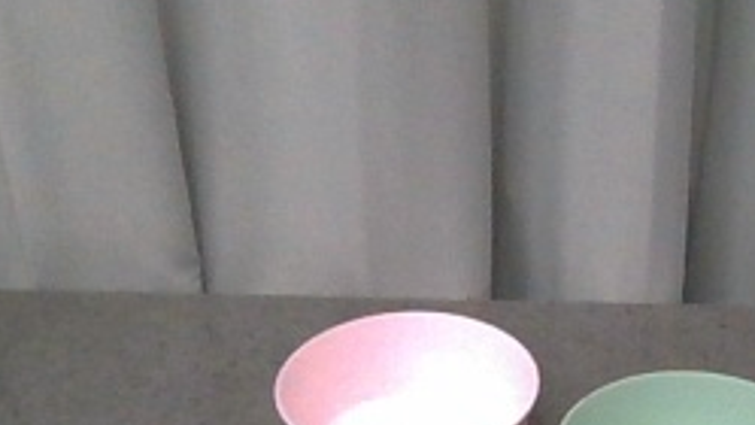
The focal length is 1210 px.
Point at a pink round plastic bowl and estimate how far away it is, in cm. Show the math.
Pixel: (401, 405)
Edges: (280, 417), (526, 417)
Size in the image = 526 - 280 = 246 px
Real size ≈ 11.3 cm
Distance = focal length * real size / size in the image = 1210 * 11.3 / 246 = 55.6 cm
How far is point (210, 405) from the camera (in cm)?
61.7
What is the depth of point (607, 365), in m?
0.65
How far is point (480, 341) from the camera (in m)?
0.59
